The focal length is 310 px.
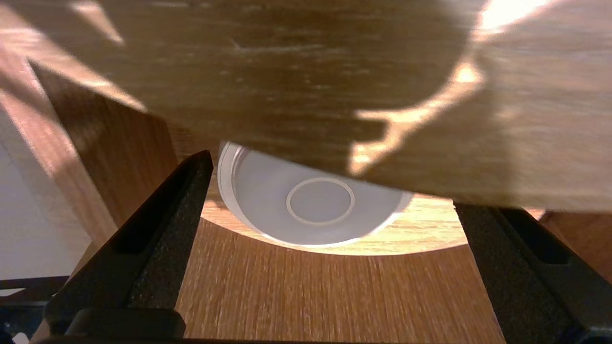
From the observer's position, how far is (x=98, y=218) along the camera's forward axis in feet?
0.380

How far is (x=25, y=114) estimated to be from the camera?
87 millimetres

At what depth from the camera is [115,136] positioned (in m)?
0.119

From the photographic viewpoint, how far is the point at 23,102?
0.279ft

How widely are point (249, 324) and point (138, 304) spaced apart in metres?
0.125

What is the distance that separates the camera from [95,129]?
0.106 m

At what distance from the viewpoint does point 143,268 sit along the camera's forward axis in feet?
0.240

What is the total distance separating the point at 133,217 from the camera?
3.45 inches

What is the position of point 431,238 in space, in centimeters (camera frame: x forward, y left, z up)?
(22.6, -9.1, -4.6)

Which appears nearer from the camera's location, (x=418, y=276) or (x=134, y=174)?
(x=134, y=174)

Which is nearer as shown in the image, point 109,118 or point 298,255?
point 109,118

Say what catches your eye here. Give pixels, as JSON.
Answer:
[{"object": "white round dish", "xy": [268, 191]}]

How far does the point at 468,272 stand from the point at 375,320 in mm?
76

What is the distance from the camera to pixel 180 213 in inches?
3.73

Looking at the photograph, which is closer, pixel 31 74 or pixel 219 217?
pixel 31 74

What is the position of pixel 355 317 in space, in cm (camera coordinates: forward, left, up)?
(19.9, -3.2, -9.1)

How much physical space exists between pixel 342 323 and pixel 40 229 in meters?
1.093

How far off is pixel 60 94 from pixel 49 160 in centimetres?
2.3
